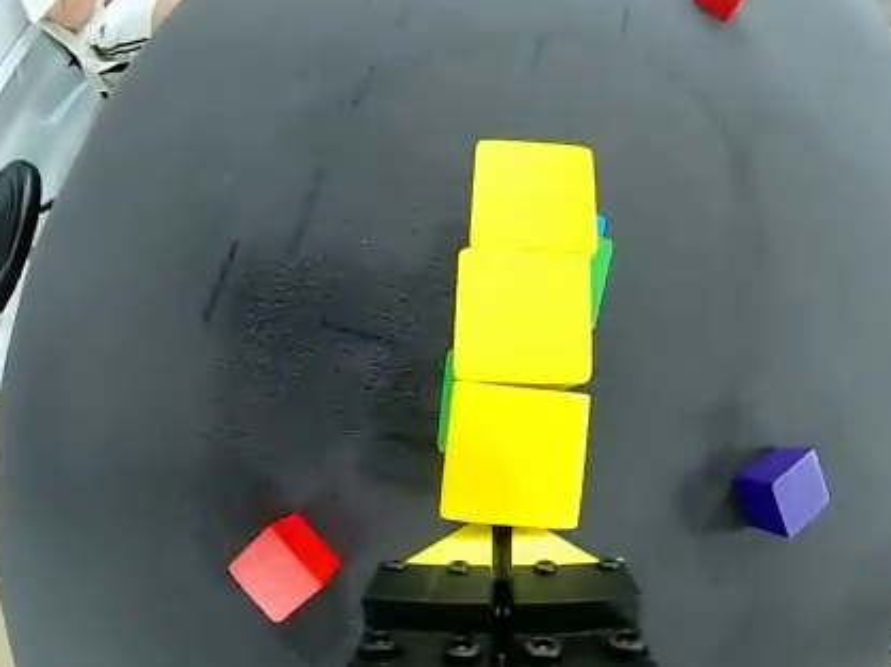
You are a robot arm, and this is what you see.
**Printed on a clear overhead transparency and flipped over, which side of the purple cube at pixel (x=785, y=493) would the yellow cube at pixel (x=519, y=440) show up on, right or left?**
Right.

**Turn the image a quarter turn anticlockwise: which of the yellow cube at pixel (x=519, y=440) or the red cube at pixel (x=288, y=563) is then nearer the right-hand edge?**
The red cube.

**Were the photo printed and hung upside down on a wall, which of the yellow cube at pixel (x=519, y=440) or the red cube at pixel (x=288, y=563) would be seen nearer the ceiling?**
The red cube.

**Which edge of the image, right or left, should be trimmed inward to remove the red cube at pixel (x=288, y=563) while keeping the yellow cube at pixel (x=519, y=440)?**
Left.

**If I exchange the positions of the purple cube at pixel (x=785, y=493) and the red cube at pixel (x=288, y=563), which way does the red cube at pixel (x=288, y=563) travel in this photo, right or left?**
Right.

**If this photo were converted to a disparity image with closer points shown lighter, which would be darker, the purple cube at pixel (x=785, y=493) or the yellow cube at pixel (x=519, y=440)?**
The purple cube.

